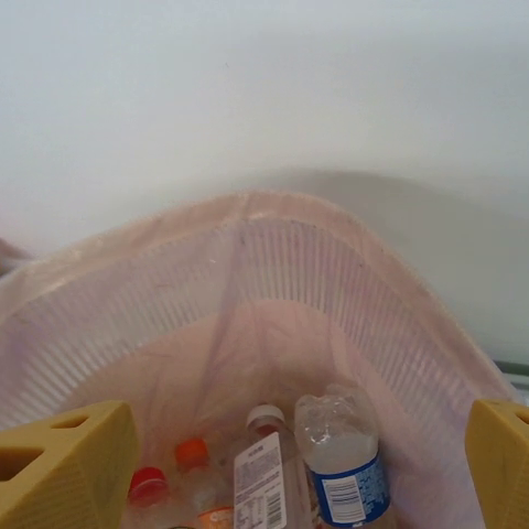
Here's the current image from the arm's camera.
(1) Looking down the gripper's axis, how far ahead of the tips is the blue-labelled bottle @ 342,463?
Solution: 13.8 centimetres
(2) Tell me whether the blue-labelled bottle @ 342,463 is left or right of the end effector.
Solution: Right
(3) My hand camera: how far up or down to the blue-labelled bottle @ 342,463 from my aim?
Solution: Down 18.4 centimetres
